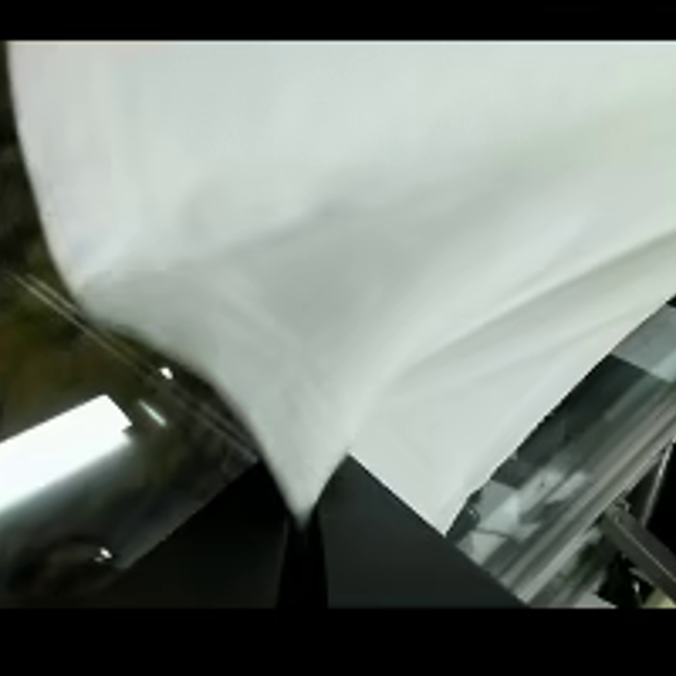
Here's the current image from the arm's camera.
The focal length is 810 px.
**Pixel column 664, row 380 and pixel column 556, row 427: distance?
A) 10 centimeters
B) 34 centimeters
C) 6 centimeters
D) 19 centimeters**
D)

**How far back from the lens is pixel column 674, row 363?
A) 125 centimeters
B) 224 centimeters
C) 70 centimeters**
C)

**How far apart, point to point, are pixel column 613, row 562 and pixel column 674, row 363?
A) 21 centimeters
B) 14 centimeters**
A)

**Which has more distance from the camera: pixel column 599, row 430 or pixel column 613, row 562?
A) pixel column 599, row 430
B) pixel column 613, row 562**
B)

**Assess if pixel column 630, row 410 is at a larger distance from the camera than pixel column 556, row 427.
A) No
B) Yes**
B)

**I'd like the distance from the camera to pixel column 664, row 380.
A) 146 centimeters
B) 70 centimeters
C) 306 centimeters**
B)

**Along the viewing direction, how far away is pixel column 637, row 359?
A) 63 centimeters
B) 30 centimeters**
A)

